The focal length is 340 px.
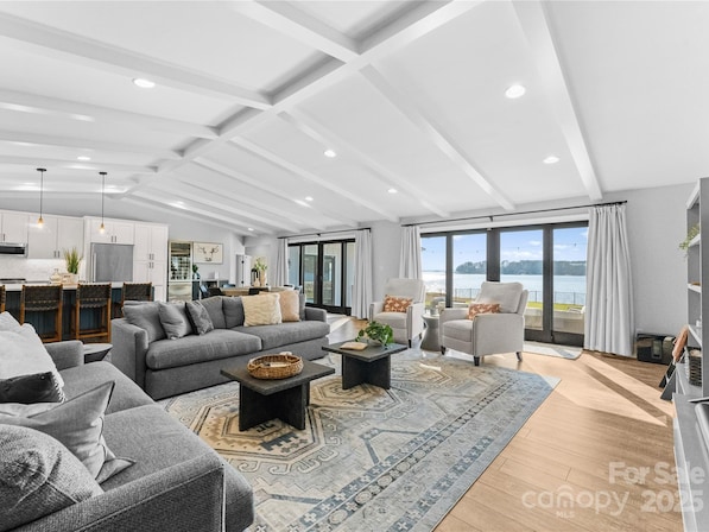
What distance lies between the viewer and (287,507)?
1.66m

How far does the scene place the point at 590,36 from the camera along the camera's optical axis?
227 centimetres

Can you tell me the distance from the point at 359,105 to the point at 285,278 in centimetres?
718

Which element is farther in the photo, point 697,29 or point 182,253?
point 182,253

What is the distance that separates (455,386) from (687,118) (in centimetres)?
316

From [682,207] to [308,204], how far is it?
5.71 m

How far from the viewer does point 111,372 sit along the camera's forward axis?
2.24m

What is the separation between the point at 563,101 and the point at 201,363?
3.88 metres

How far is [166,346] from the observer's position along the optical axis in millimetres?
3055

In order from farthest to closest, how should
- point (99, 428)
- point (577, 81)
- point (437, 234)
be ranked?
point (437, 234) > point (577, 81) > point (99, 428)

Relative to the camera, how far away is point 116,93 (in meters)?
3.18

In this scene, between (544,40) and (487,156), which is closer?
(544,40)

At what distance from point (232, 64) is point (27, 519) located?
9.81 feet

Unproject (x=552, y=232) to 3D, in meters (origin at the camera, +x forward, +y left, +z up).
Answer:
(5.65, -3.23, 0.55)

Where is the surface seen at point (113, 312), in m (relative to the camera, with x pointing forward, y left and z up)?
(5.41, 3.81, -0.74)

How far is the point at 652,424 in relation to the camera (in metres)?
2.64

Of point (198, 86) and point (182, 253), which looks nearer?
point (198, 86)

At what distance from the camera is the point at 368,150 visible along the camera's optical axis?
4.23m

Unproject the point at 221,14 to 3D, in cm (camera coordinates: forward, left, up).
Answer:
(221, 85, 161)

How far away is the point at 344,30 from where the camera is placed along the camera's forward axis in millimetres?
2398

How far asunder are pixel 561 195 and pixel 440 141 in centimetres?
266

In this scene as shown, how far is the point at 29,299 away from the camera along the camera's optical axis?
441 centimetres

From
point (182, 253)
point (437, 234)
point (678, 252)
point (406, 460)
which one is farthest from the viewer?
point (182, 253)
